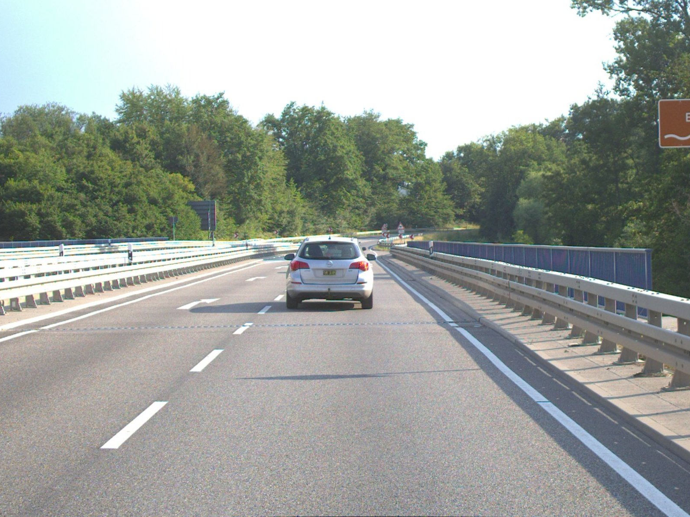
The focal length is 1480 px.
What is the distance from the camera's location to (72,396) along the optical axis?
44.9ft

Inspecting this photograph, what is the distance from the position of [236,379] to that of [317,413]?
2.96m

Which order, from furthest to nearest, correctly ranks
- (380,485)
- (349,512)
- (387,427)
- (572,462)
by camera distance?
(387,427), (572,462), (380,485), (349,512)

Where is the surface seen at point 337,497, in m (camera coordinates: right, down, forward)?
(-0.04, 1.35, 8.43)

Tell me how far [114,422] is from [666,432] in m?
4.30

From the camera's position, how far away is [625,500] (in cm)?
839

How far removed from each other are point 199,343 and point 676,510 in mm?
12391

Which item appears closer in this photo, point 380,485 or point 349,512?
point 349,512

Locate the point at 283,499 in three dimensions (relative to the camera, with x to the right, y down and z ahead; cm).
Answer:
(-35, 135, 834)

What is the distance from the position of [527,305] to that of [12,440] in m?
17.2

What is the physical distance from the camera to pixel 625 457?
33.0 ft

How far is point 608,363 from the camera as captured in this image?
1639 centimetres

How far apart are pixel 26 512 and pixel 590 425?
5.24 metres

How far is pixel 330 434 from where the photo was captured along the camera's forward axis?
11.1 meters

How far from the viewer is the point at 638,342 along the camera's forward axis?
48.2 ft

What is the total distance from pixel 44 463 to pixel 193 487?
3.92 feet

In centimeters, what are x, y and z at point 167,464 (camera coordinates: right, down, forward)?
(-116, 135, 975)

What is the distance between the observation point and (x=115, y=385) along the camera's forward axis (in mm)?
14706

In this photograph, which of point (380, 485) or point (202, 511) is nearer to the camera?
point (202, 511)

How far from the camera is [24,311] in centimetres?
2688

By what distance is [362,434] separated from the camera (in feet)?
36.7

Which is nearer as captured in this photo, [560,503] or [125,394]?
[560,503]

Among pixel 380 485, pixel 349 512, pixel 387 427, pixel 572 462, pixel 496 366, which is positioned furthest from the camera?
pixel 496 366
